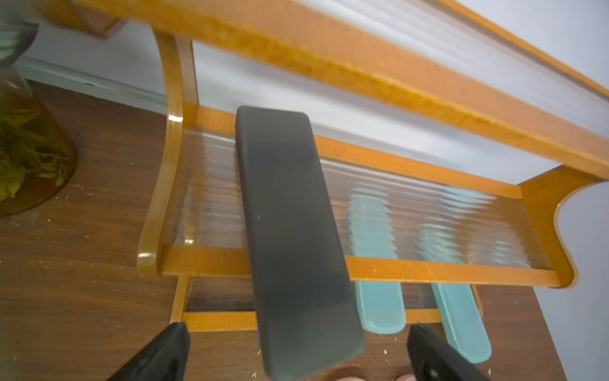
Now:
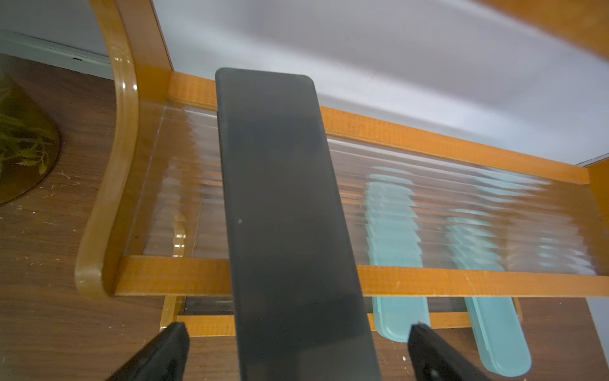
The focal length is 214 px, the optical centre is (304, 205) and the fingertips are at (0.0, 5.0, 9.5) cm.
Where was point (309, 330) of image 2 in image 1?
[310, 296]
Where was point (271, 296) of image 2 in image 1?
[282, 271]
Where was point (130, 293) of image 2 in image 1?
[172, 272]
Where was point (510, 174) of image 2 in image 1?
[463, 190]
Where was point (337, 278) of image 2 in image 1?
[329, 261]
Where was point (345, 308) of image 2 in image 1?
[336, 282]
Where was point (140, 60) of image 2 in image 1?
[185, 99]
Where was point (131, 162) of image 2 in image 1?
[175, 173]
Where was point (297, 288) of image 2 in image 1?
[300, 266]
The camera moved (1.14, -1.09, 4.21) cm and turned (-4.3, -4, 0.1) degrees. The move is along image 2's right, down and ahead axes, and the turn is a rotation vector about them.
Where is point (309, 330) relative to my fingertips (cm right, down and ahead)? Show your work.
Match in image 1: (310, 296)
Lens distortion: small
With the camera's turn undone = (310, 296) rotated by (4.3, 4, -0.1) degrees = (325, 278)
Shift in y = 278 - 330 = -52 px
Pixels from centre = 278 - 205 = 73 px
Depth = (focal length * move down - pixels from centre * move ahead) / shift = (214 * (-1.09) - 73 * 4.21) / (-52) = (-233.26 - 307.33) / (-52) = -540.59 / (-52) = 10.4 cm
Right of the camera: about 0.2 cm
Down from the camera: about 5.6 cm
From the fingertips = (right, down, depth) - fingertips = (0.2, 5.6, 10.4) - (0.0, 5.0, 9.5) = (0.2, 0.6, 0.9) cm
If I closed now, would that point be between the fingertips? maybe
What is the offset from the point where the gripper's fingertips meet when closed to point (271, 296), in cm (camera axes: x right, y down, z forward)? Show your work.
Match in image 1: (282, 271)
Lens distortion: small
With the camera's turn undone = (282, 271) rotated by (4.3, 4, -0.1) degrees = (297, 254)
Shift in y = 254 - 296 = -42 px
Pixels from centre = 254 - 205 = 49 px
Depth = (focal length * move down - pixels from centre * move ahead) / shift = (214 * (-1.09) - 49 * 4.21) / (-42) = (-233.26 - 206.29) / (-42) = -439.55 / (-42) = 10.5 cm
Right of the camera: about -1.6 cm
Down from the camera: about 4.1 cm
From the fingertips = (right, down, depth) - fingertips = (-1.6, 4.1, 10.5) - (0.0, 5.0, 9.5) = (-1.6, -0.9, 1.0) cm
If I closed now, would that point be between the fingertips? maybe
